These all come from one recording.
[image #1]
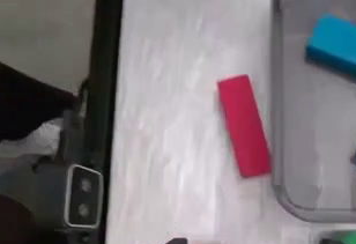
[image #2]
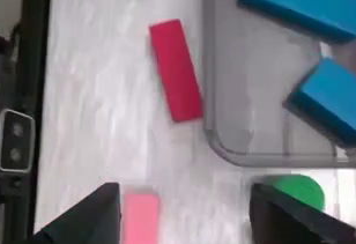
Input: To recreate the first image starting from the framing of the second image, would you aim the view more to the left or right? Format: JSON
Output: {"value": "left"}
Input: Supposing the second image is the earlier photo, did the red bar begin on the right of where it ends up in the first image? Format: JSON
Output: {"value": "no"}
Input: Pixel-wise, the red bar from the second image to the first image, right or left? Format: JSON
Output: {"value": "right"}
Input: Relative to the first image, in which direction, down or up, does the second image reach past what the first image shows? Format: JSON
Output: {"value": "down"}
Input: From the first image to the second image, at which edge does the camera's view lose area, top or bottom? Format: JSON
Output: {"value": "top"}
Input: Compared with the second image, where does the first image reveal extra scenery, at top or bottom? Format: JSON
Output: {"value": "top"}
